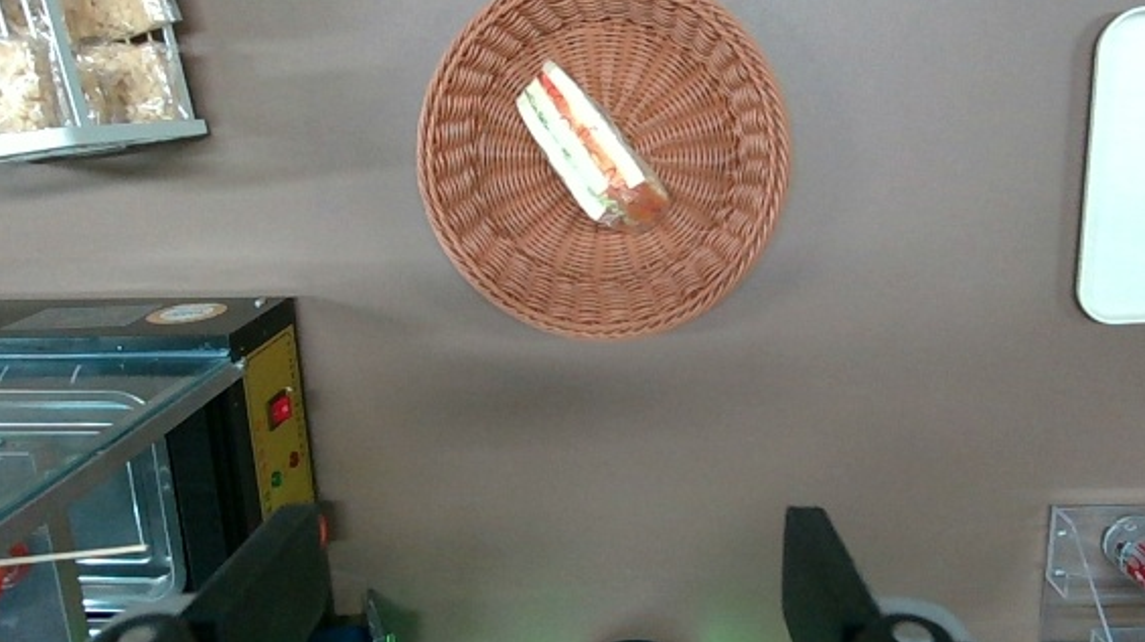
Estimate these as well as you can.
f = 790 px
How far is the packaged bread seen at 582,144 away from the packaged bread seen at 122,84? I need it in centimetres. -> Around 37.5 cm, point to point.
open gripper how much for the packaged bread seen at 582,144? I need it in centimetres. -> I'd say 5.5 cm.
